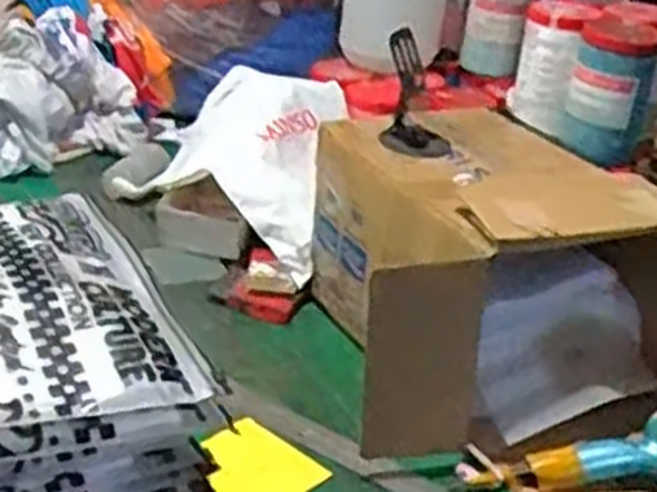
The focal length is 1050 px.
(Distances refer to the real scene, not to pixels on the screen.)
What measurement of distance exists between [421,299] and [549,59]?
0.59m

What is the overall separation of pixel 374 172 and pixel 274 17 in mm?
775

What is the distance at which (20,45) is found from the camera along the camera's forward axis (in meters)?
1.68

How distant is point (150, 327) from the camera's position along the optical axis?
620 millimetres

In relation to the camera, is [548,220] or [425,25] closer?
[548,220]

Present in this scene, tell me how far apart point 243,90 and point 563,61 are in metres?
0.45

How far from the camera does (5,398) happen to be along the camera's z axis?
1.781 ft

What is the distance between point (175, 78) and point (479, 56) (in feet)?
1.74

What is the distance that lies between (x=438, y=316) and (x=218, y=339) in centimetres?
31.9

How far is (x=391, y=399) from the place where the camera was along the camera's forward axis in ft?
3.37

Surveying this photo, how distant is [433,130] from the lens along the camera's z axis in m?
1.32

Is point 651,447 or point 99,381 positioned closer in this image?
point 99,381

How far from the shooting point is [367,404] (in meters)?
1.02

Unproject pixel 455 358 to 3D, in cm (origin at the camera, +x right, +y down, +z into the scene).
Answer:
(12.1, 10.7, 103.7)

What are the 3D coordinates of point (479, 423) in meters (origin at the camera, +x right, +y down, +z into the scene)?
(0.158, 0.185, 1.137)

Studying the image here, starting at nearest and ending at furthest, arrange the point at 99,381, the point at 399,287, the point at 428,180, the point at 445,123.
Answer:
1. the point at 99,381
2. the point at 399,287
3. the point at 428,180
4. the point at 445,123

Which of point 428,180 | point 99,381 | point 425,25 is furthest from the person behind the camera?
point 425,25

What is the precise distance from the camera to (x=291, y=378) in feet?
3.94

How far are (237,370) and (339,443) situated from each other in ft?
0.64

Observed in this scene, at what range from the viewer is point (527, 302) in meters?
1.11

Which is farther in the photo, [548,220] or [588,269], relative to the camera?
[588,269]

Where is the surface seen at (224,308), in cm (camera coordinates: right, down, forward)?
(-12.9, 7.7, 130.2)

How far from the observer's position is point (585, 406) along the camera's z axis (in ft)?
3.60
